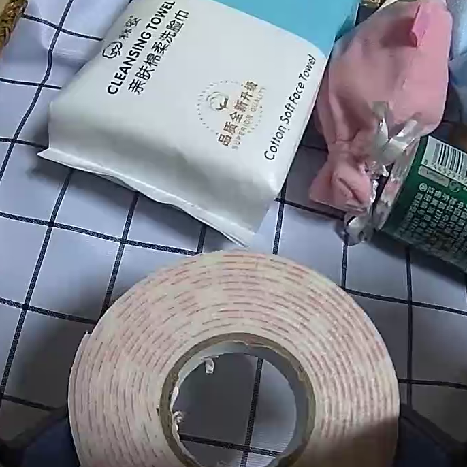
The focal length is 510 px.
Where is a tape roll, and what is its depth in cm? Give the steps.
Position in the image: (197, 308)
Edge pixels: (68, 401), (398, 401)
Size in pixels = 398 - 68 = 330 px
True size ~ 8.4 cm
Distance = focal length * true size / size in pixels = 510 * 8.4 / 330 = 13.0 cm
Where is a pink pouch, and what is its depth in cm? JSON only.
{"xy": [387, 75], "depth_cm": 19.3}
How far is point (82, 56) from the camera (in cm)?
23.3
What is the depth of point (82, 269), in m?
0.208
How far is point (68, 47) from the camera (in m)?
0.231
